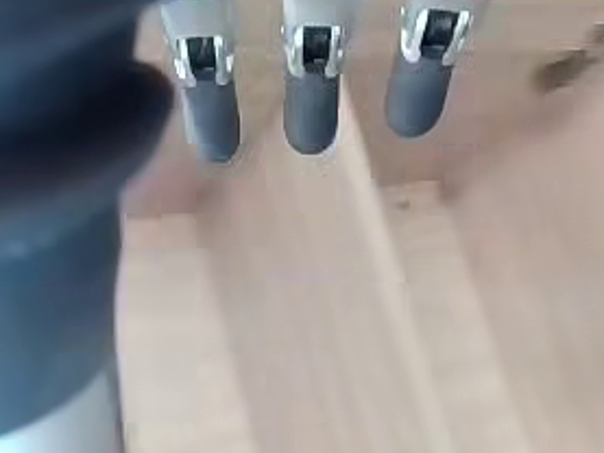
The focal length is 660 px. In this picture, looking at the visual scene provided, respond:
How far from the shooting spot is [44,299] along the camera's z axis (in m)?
0.081

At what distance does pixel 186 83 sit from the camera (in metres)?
0.147

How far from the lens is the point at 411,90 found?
21.0cm

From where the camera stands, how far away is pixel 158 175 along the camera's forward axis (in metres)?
0.647

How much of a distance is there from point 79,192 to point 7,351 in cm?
2.6

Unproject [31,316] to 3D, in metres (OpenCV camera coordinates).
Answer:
(-0.034, 0.011, 0.080)

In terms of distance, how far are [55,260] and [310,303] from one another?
18.63 inches

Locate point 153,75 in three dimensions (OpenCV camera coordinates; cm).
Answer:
(-1.9, -1.9, 8.3)

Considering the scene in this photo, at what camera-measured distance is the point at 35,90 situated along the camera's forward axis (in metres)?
0.063

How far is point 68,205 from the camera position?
7.2cm

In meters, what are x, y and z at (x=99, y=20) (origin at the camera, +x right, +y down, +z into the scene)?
(-0.020, -0.020, 0.065)

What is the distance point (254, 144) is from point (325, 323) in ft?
0.568

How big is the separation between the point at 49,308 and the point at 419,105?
158 mm

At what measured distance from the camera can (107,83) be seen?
7.2 cm

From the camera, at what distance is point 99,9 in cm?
6.5

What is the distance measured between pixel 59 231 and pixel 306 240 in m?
0.465

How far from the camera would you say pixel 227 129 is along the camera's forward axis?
16.2cm
